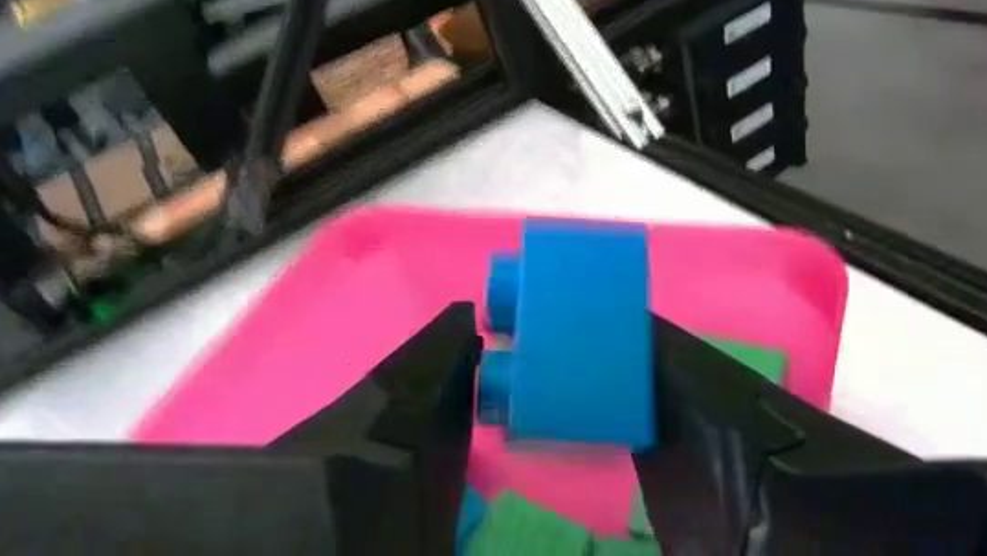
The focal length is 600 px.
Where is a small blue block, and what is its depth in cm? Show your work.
Position in the image: (587, 329)
Edges: (567, 440), (580, 221)
Size in pixels = √((580 − 567)² + (440 − 221)²) = 219 px
Actual size ≈ 3.2 cm
Distance from the camera = focal length × actual size / size in pixels = 600 × 3.2 / 219 = 8.8 cm
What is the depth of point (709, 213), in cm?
27.4
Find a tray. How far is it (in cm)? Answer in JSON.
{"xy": [338, 318], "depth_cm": 24.7}
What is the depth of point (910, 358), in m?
0.190
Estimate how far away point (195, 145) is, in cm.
63.7
